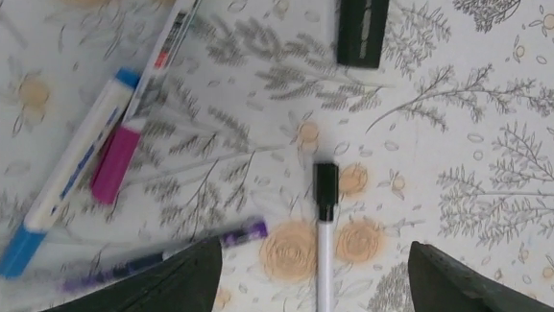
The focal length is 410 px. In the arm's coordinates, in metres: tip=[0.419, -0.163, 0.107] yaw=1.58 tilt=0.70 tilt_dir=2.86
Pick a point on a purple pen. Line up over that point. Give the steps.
Purple pen: pixel (252, 232)
Going straight down, the gripper lands at: (276, 201)
Error right in the image ≈ -0.015 m
Error up in the image ≈ -0.016 m
Image right, in the arm's axes = (cos(yaw), sin(yaw)) = (cos(1.58), sin(1.58)) = (-0.009, 1.000)
Image up, in the arm's axes = (-sin(yaw), cos(yaw)) = (-1.000, -0.009)
Move = error right * image right + error up * image up = -0.015 * (-0.009, 1.000) + (-0.016) * (-1.000, -0.009) = (0.016, -0.015) m
New position = tip + move = (0.419, -0.163) + (0.016, -0.015) = (0.435, -0.178) m
Distance to move = sqrt(0.016^2 + (-0.015)^2) = 0.022 m
Lined up already (within 0.02 m)? 0.022 >= 0.02, so no
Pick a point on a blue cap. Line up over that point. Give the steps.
Blue cap: pixel (20, 250)
Going straight down, the gripper lands at: (276, 201)
Error right in the image ≈ -0.132 m
Error up in the image ≈ -0.018 m
Image right, in the arm's axes = (cos(yaw), sin(yaw)) = (cos(1.58), sin(1.58)) = (-0.009, 1.000)
Image up, in the arm's axes = (-sin(yaw), cos(yaw)) = (-1.000, -0.009)
Move = error right * image right + error up * image up = -0.132 * (-0.009, 1.000) + (-0.018) * (-1.000, -0.009) = (0.019, -0.132) m
New position = tip + move = (0.419, -0.163) + (0.019, -0.132) = (0.438, -0.295) m
Distance to move = sqrt(0.019^2 + (-0.132)^2) = 0.133 m
Lined up already (within 0.02 m)? 0.133 >= 0.02, so no
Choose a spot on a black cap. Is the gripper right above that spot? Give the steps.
Black cap: pixel (325, 170)
Going straight down, the gripper lands at: (276, 201)
Error right in the image ≈ 0.026 m
Error up in the image ≈ 0.019 m
Image right, in the arm's axes = (cos(yaw), sin(yaw)) = (cos(1.58), sin(1.58)) = (-0.009, 1.000)
Image up, in the arm's axes = (-sin(yaw), cos(yaw)) = (-1.000, -0.009)
Move = error right * image right + error up * image up = 0.026 * (-0.009, 1.000) + 0.019 * (-1.000, -0.009) = (-0.019, 0.026) m
New position = tip + move = (0.419, -0.163) + (-0.019, 0.026) = (0.400, -0.137) m
Distance to move = sqrt((-0.019)^2 + 0.026^2) = 0.032 m
Lined up (within 0.02 m)? 0.032 >= 0.02, so no
